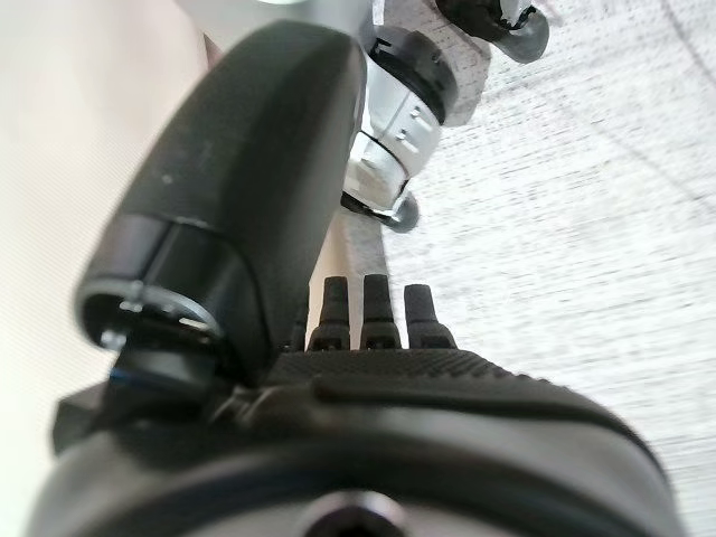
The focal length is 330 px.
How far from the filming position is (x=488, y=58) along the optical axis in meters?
0.523

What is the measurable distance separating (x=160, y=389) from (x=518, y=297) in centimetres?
57.0

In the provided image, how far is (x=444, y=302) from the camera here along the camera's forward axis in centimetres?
55.4

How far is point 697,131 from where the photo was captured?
45.5cm

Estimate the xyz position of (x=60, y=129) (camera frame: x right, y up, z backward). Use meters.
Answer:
(-0.215, 0.109, -0.269)

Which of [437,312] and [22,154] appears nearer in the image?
[22,154]

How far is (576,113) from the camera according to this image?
49.5 cm

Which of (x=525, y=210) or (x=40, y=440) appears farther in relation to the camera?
(x=525, y=210)

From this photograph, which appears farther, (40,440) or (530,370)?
(530,370)

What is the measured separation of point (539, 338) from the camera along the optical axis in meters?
0.520

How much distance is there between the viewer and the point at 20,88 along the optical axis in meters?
0.263

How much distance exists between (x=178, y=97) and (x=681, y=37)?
670 mm

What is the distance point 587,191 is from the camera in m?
0.495

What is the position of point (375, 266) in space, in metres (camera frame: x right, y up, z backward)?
(0.077, -0.001, -0.580)

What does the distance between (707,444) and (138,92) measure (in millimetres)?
842

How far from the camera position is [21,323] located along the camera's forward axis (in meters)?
0.246

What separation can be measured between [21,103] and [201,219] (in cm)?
33.0

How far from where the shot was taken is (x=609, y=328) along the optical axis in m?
0.495

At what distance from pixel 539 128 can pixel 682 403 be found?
17.66 inches

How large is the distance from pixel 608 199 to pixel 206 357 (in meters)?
0.614

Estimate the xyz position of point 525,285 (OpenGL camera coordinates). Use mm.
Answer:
(299, -30, -522)
